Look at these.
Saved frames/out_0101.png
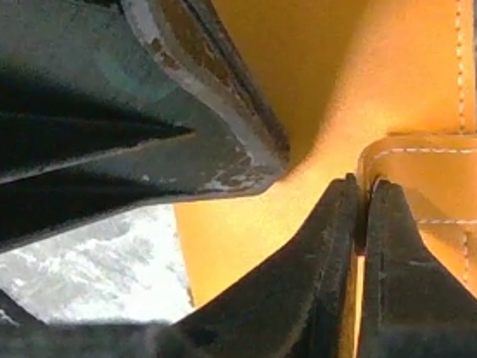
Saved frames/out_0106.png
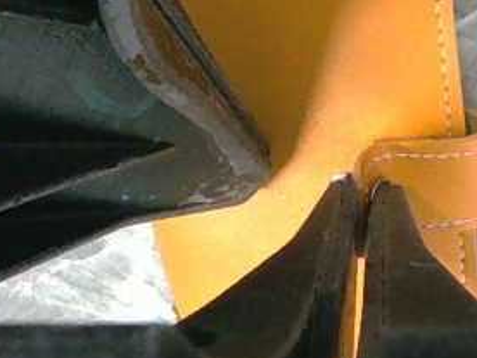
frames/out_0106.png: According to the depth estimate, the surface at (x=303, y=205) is 16.4 cm from the camera.
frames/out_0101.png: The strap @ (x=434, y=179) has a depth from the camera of 14.9 cm.
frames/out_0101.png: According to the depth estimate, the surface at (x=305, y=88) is 15.7 cm from the camera.
